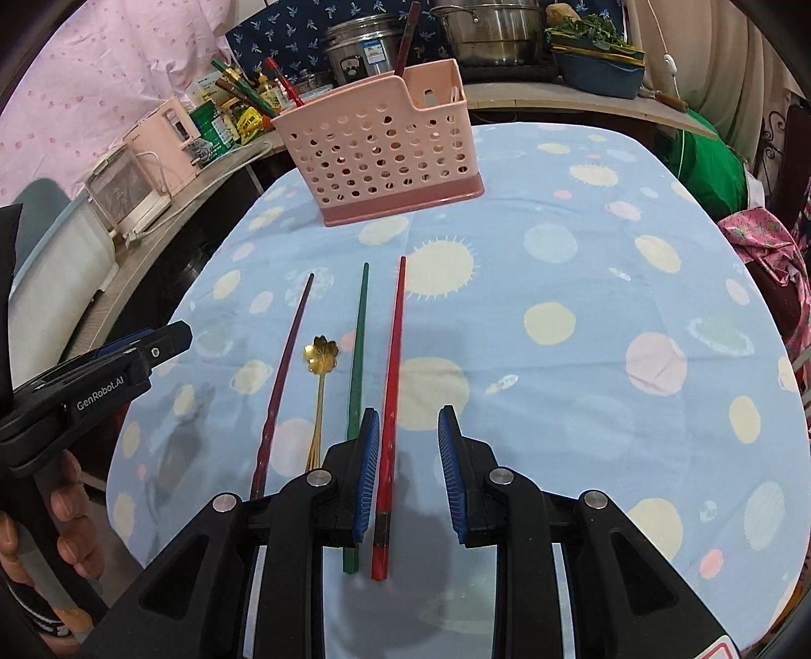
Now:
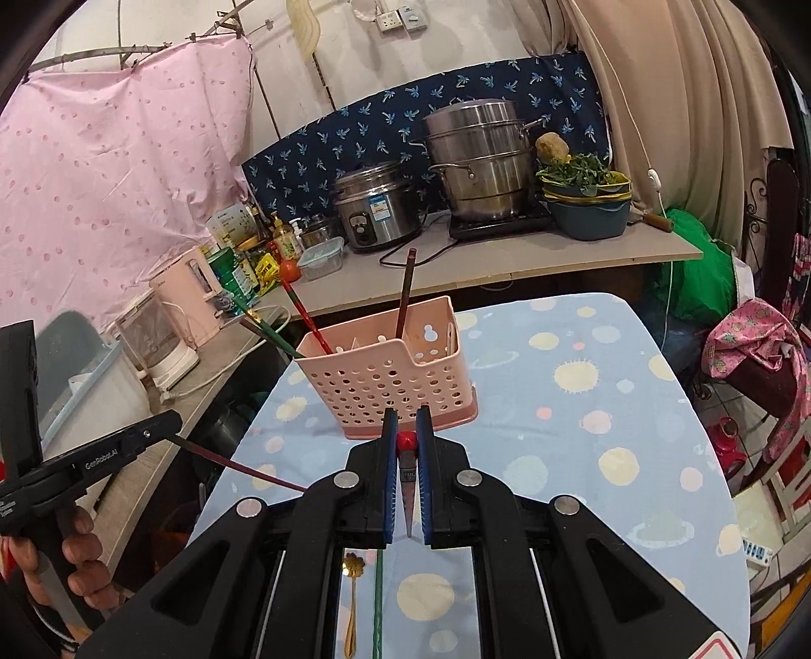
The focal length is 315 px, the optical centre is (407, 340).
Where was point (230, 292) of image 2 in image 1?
[209, 142]
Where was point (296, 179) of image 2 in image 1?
[284, 40]
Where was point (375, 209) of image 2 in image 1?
[369, 52]
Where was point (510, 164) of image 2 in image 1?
[517, 16]
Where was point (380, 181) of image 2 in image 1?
[376, 28]
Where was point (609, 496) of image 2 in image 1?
[654, 279]
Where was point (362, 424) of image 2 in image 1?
[345, 200]
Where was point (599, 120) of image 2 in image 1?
[616, 9]
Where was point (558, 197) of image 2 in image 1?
[567, 48]
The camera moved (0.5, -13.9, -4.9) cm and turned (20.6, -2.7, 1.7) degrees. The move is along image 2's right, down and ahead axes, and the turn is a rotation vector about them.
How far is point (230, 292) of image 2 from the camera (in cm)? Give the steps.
Match in image 1: (209, 142)
Lens distortion: too large to triangulate
Estimated depth ≈ 85.9 cm
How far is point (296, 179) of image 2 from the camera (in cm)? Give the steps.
Match in image 1: (284, 40)
Lens distortion: too large to triangulate
Estimated depth ≈ 113.1 cm
